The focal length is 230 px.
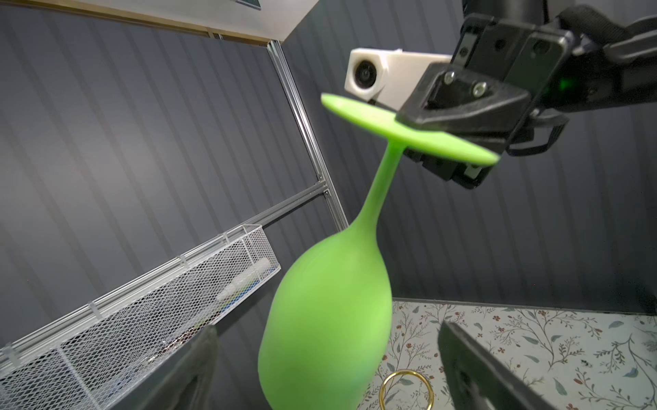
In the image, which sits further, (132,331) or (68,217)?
(68,217)

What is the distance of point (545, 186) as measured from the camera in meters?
0.530

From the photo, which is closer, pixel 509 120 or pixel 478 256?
pixel 509 120

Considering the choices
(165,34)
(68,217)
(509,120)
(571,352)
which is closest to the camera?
(509,120)

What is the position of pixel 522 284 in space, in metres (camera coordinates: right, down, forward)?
(0.532, 0.204, 0.632)

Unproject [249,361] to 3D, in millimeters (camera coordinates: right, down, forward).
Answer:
(-197, 361, 569)

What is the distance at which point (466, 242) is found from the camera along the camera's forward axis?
26.54 inches

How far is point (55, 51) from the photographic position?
40.8 cm

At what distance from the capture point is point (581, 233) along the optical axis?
52.5 cm

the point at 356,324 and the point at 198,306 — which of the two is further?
the point at 198,306

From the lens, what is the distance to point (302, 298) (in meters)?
0.116

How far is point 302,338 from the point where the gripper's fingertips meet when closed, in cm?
2.3

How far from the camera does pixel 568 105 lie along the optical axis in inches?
7.54

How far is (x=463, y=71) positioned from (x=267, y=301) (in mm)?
638

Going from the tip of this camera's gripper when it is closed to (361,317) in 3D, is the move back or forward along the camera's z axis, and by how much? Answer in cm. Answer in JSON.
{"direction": "forward", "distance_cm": 1.8}

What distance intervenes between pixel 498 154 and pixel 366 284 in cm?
11.9

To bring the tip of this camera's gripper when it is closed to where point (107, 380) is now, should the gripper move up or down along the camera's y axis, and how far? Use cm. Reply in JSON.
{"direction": "down", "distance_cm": 16.7}

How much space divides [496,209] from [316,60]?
0.671 m

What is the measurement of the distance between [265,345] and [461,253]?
28.30 inches

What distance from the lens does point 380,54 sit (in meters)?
0.189

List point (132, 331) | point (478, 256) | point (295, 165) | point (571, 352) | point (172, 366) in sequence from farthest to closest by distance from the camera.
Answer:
1. point (295, 165)
2. point (478, 256)
3. point (571, 352)
4. point (132, 331)
5. point (172, 366)

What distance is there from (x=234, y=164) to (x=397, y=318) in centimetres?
66.1

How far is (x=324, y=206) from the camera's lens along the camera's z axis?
876 millimetres

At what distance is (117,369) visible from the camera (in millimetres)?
315

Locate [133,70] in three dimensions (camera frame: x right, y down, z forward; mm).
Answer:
(-417, -270, 490)

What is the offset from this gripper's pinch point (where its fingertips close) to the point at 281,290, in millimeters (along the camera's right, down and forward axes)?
(-26, -6, 35)

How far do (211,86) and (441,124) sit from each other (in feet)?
2.203
